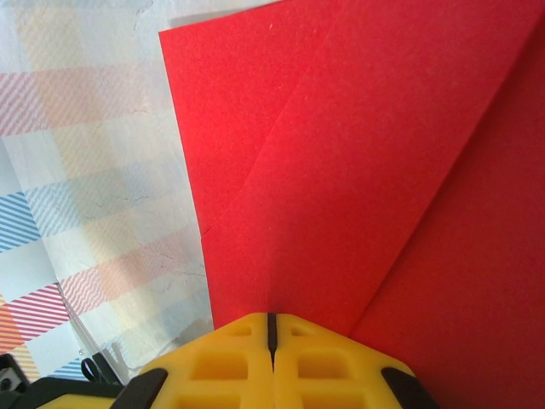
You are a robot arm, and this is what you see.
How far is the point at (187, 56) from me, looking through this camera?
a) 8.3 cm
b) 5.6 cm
a
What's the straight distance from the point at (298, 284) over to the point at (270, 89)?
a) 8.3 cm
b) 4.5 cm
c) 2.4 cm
b
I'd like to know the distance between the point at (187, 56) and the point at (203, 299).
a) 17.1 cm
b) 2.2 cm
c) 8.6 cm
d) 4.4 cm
c
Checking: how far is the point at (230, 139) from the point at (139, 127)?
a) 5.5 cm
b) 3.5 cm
a
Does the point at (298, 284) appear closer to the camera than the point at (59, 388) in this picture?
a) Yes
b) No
a
